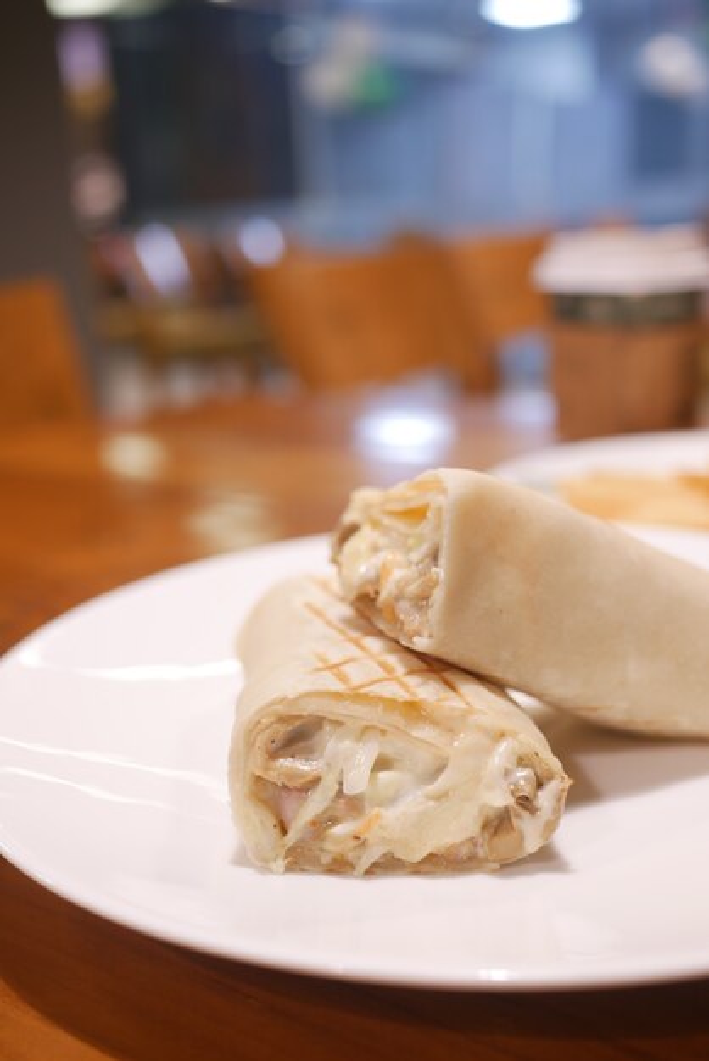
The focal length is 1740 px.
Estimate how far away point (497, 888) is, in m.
0.309
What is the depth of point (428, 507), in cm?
34.5
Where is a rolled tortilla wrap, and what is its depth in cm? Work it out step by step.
Location: (375, 749)
Opposite edges: (246, 682), (548, 838)
Span in pixels = sqrt((548 - 246)^2 + (838 - 682)^2) = 340 px
Physical span ≈ 6.3 cm
Depth = focal length * physical span / span in pixels = 1740 * 6.3 / 340 = 32.2 cm
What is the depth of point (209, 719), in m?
0.362
